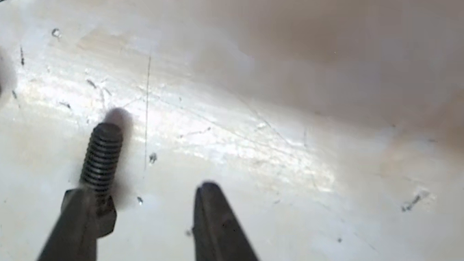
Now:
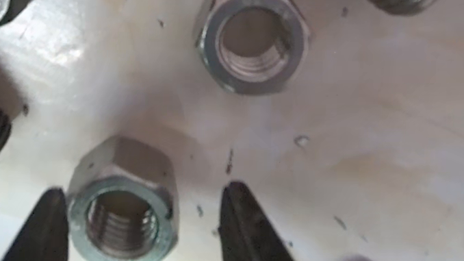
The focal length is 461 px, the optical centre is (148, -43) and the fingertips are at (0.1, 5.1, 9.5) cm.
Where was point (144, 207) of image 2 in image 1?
out of view
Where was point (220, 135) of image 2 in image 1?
[12, 40]
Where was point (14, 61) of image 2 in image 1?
out of view
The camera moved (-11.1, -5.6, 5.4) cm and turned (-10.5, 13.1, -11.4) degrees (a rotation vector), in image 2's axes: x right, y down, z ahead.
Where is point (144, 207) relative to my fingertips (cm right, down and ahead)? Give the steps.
Same point in image 1: out of view, so can't triangulate
Depth by eye ≈ 10.8 cm
Right of the camera ≈ -0.1 cm
Down from the camera ≈ 5.5 cm
Offset = (right, down, depth) - fingertips = (-0.1, 5.5, 10.8) - (0.1, 5.1, 9.5) = (-0.2, 0.4, 1.3) cm
Would closing now pinch that exact spot? maybe
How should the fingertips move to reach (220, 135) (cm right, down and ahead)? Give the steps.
Same point in image 1: (12, 40)
Lens distortion: small
Corrected for the turn = (12, 40) rotated by (10.5, -13.1, 11.4) degrees = (-117, -83)
Shift in x = -117 - 220 = -337 px
Pixels from centre = -117 - 148 = -265 px
Depth = (focal length · move right - pixels from centre · move ahead) / shift = (461 · (-11.1) - (-265) · 5.4) / (-337) = (-5117.1 - (-1431)) / (-337) = -3686.1 / (-337) = 10.9 cm
Right of the camera ≈ 1.7 cm
Down from the camera ≈ 3.9 cm
Offset = (right, down, depth) - fingertips = (1.7, 3.9, 10.9) - (0.1, 5.1, 9.5) = (1.6, -1.2, 1.4) cm
Would closing now pinch that exact spot? no
